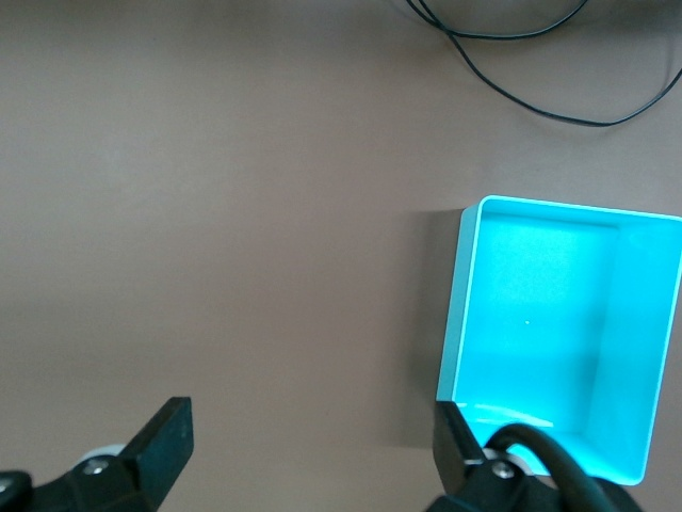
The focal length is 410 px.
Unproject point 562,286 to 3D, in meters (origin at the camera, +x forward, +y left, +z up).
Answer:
(0.569, -0.303, -0.040)

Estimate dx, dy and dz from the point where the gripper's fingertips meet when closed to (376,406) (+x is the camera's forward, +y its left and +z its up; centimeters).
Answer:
(41.8, -5.8, -15.1)

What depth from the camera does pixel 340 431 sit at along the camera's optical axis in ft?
1.918

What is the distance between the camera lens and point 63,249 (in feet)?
1.851

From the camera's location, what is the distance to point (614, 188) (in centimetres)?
55.9

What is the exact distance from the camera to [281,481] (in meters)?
0.591

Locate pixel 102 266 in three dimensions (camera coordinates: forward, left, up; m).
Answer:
(0.566, 0.333, -0.012)

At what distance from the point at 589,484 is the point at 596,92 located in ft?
1.971

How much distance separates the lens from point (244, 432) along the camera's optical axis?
0.585 m

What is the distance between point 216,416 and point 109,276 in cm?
24.6

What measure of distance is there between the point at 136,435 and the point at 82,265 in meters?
0.538

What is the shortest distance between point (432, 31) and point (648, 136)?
0.325 metres

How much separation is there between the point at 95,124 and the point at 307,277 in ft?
1.158

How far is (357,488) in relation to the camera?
59.1 cm

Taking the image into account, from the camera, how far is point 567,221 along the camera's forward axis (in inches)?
22.07

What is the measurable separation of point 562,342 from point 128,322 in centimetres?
60.8

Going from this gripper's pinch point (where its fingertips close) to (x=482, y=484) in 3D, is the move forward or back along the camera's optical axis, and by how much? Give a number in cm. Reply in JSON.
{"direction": "back", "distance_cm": 6.5}

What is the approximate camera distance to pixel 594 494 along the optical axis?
9.1 cm

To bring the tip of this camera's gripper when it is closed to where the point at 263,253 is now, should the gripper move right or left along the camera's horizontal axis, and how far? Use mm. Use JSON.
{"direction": "left", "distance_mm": 98}

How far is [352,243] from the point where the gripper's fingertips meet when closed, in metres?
0.408

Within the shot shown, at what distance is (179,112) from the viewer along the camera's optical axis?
0.550m

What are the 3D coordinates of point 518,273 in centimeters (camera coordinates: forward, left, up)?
(56.7, -24.1, -2.2)
